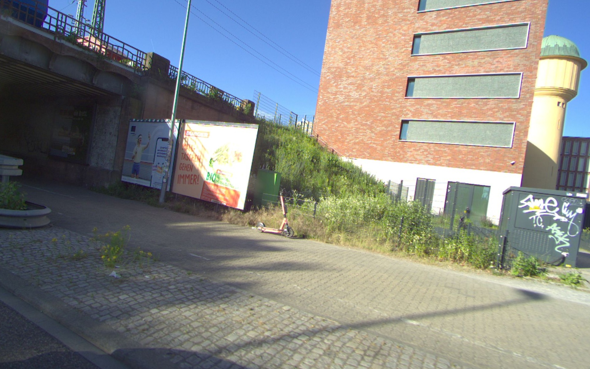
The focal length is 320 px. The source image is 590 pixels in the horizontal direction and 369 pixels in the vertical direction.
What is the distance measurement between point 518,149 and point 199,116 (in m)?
19.2

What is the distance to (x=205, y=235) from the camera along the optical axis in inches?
299

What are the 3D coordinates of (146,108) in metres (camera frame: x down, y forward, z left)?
(-3.36, 14.93, 6.89)

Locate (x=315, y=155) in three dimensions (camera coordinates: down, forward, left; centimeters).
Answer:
(-155, 1825, -117)

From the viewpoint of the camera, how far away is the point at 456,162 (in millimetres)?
21724

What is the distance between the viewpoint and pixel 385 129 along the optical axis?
79.4ft

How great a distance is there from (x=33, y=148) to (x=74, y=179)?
202 inches

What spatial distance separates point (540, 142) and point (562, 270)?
70550mm

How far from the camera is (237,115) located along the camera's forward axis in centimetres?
2039

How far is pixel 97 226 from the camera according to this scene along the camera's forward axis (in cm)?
707

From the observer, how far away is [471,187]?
70.2ft

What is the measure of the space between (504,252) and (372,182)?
39.7 ft

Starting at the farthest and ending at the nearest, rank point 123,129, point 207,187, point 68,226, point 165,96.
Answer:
point 165,96, point 123,129, point 207,187, point 68,226

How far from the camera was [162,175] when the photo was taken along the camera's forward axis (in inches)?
497

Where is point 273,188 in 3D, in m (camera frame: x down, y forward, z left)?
(0.14, 10.87, 0.73)

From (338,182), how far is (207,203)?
7531mm

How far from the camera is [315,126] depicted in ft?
88.6

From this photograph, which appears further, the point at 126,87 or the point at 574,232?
the point at 126,87

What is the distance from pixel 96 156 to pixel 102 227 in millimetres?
10109

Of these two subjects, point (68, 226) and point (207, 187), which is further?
point (207, 187)

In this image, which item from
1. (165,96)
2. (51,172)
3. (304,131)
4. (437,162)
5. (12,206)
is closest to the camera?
(12,206)

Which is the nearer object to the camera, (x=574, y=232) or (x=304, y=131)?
(x=574, y=232)

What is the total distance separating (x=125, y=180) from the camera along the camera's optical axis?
14.0 meters
